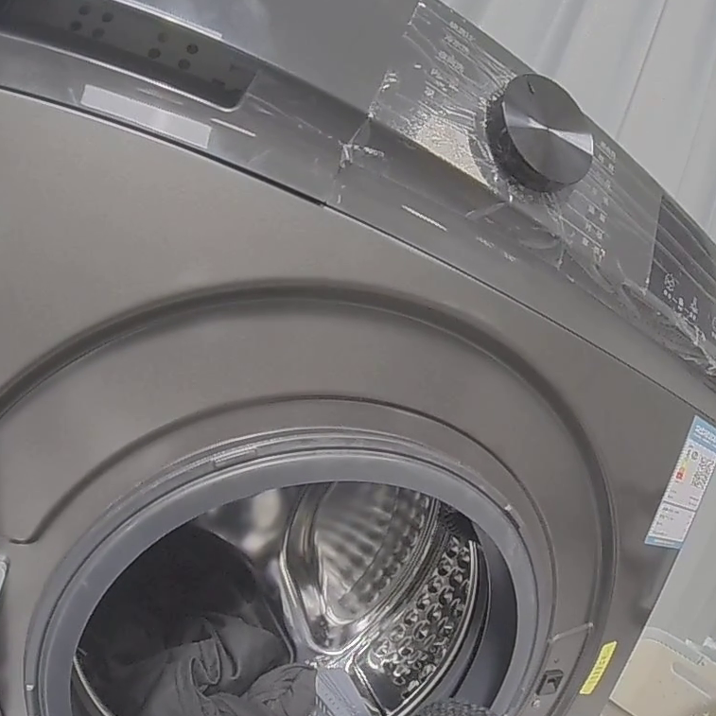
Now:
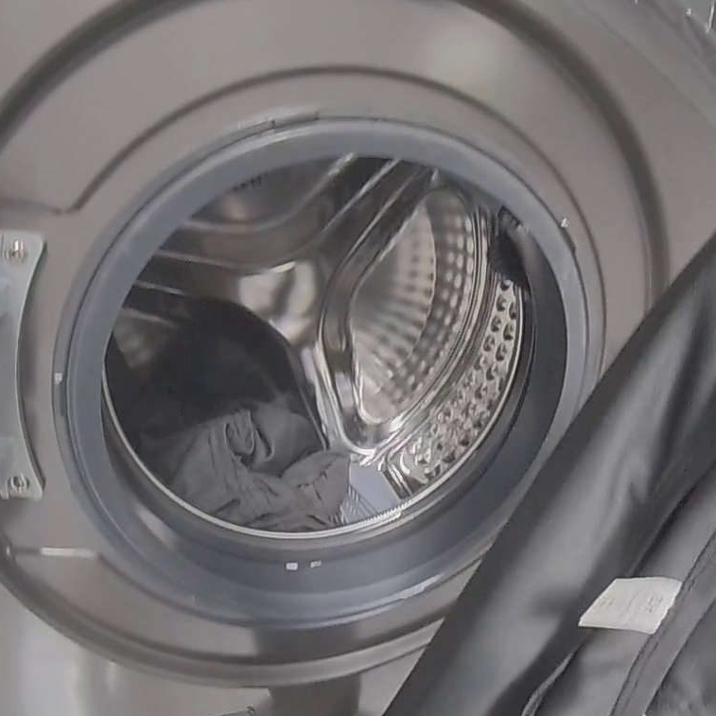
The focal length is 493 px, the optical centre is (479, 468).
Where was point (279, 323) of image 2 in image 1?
[243, 539]
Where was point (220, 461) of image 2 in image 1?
[187, 696]
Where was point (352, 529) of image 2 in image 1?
out of view
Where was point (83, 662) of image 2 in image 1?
out of view
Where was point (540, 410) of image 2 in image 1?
[495, 656]
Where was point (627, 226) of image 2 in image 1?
[572, 491]
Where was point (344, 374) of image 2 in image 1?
[308, 581]
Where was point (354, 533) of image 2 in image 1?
out of view
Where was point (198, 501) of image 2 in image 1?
out of view
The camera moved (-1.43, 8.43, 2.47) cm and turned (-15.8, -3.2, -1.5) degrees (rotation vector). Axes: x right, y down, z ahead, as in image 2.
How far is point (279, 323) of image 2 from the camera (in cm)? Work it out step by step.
In image 1: (243, 539)
Lens distortion: too large to triangulate
Depth by eye ≈ 48.5 cm
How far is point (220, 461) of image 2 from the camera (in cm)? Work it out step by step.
In image 1: (187, 696)
Lens distortion: too large to triangulate
Depth by eye ≈ 37.6 cm
